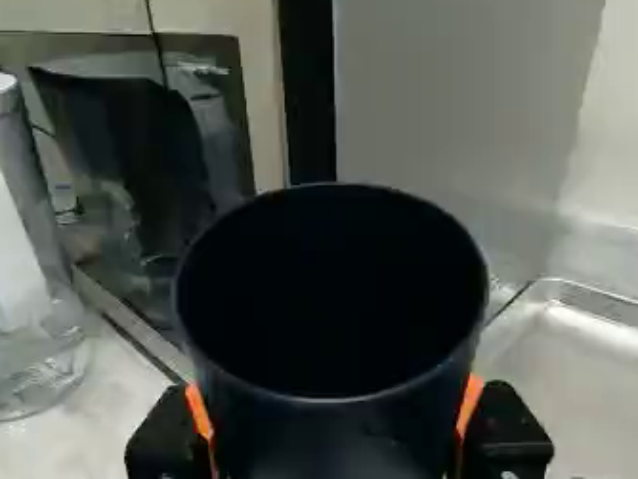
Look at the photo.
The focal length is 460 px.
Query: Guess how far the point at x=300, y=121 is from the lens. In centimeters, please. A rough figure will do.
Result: 19 centimeters.
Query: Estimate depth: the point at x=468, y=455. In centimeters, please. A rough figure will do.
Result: 12 centimeters.
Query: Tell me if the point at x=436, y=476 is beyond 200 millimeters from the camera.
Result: Nope.
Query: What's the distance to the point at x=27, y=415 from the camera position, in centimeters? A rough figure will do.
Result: 38 centimeters.
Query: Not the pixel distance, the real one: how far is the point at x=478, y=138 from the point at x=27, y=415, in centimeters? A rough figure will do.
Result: 42 centimeters.
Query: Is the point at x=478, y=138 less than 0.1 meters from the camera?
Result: Nope.
